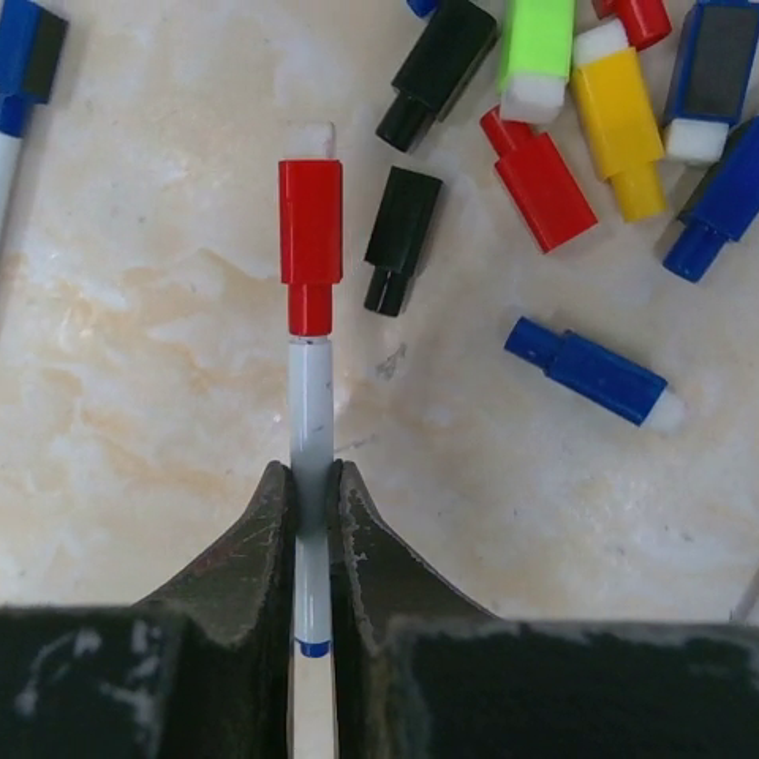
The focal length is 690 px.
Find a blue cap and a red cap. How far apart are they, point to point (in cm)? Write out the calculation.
Blue cap: at (576, 362), depth ~ 15.1 cm
Red cap: at (310, 177), depth ~ 12.8 cm
Gap across the image ~ 6.7 cm
Depth gap = 15.1 - 12.8 = 2.3 cm
Total distance = sqrt(gap across the image**2 + depth gap**2) = sqrt(6.7**2 + 2.3**2) = 7.1 cm
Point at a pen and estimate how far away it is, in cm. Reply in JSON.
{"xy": [32, 75], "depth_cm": 17.3}
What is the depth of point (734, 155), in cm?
13.8
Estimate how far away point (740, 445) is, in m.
0.158
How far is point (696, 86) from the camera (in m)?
0.139
